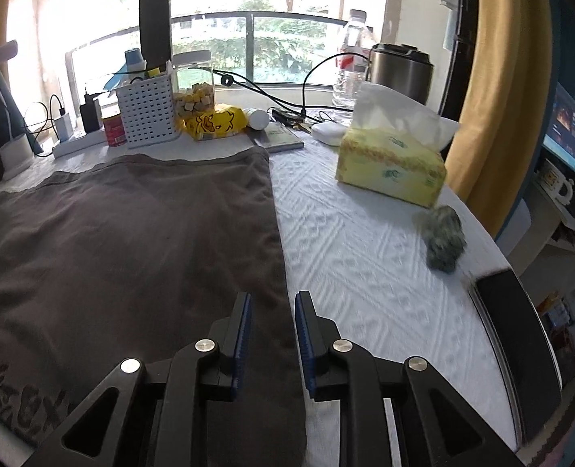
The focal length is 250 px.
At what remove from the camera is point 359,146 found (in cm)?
23.3

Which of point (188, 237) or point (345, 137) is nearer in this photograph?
point (188, 237)

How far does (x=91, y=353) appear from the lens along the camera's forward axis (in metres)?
0.110

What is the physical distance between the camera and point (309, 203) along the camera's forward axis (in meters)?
0.244

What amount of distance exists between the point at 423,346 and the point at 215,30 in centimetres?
209.6

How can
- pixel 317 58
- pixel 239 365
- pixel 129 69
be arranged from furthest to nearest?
pixel 317 58 → pixel 129 69 → pixel 239 365

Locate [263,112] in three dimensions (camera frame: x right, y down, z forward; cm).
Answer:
(-3.4, -18.0, 33.9)

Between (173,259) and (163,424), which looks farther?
(173,259)

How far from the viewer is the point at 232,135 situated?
1.198ft

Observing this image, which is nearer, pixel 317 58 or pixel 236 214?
pixel 236 214

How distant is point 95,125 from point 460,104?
0.951 metres

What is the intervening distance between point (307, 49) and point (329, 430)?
2207 mm

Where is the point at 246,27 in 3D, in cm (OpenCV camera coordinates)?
(-28.0, -154.7, 137.2)

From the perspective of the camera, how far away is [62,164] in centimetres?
32.4

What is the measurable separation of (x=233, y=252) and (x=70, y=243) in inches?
6.46

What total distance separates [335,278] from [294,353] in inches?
2.62

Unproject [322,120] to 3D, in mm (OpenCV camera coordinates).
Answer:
(64, -202, 410)

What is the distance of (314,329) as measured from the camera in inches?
3.46

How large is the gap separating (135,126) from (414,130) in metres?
0.404

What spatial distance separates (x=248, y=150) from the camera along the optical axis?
302 mm

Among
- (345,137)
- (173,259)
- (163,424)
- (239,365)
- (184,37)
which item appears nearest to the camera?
(163,424)

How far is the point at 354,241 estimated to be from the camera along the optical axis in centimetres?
20.9

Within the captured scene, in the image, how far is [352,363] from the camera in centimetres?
7.0
